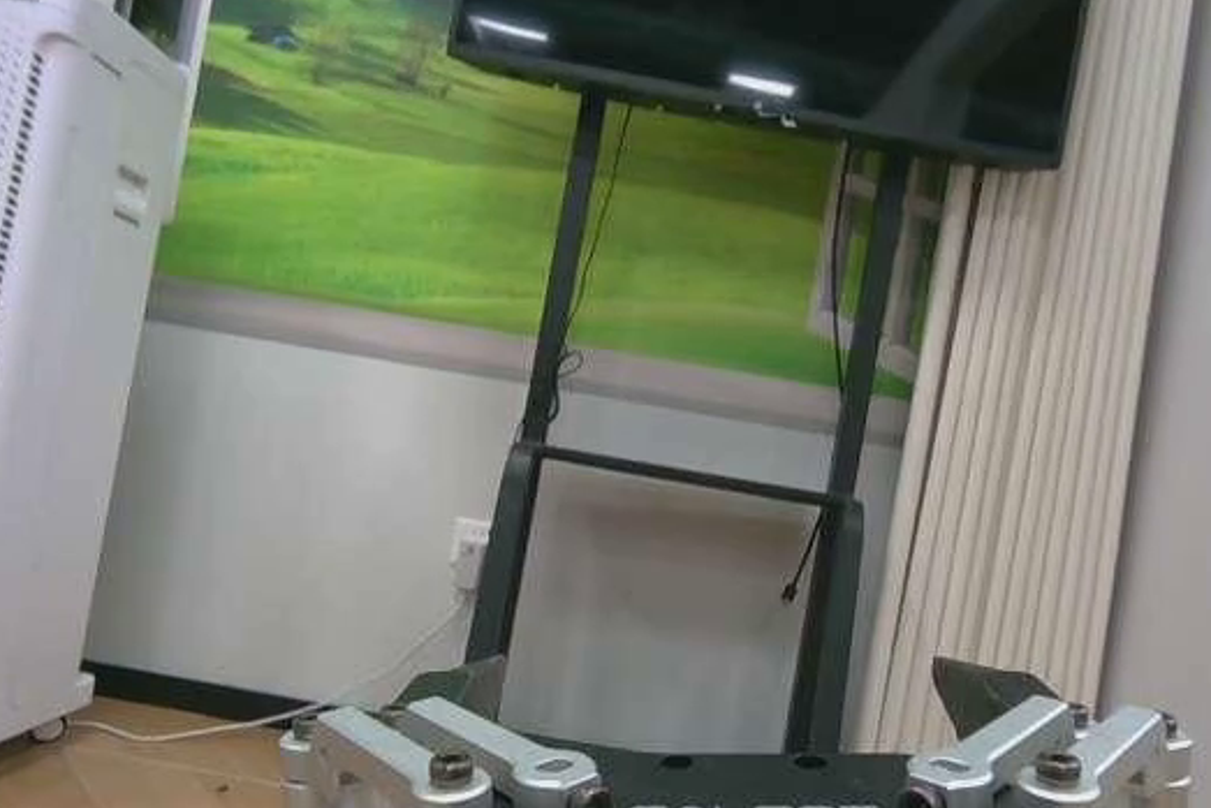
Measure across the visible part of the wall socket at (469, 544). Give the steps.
True size ≈ 12.9 cm
Edge pixels: (463, 592), (473, 518)
Size in pixels = sqrt((473 - 463)^2 + (592 - 518)^2) = 75 px
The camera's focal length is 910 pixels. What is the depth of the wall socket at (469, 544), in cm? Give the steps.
Depth = focal length * true size / size in pixels = 910 * 12.9 / 75 = 156.5 cm
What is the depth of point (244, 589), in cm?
161.4
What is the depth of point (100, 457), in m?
1.328
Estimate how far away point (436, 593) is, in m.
1.612
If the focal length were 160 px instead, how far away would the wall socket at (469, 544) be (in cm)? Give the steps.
Depth = focal length * true size / size in pixels = 160 * 12.9 / 75 = 27.5 cm
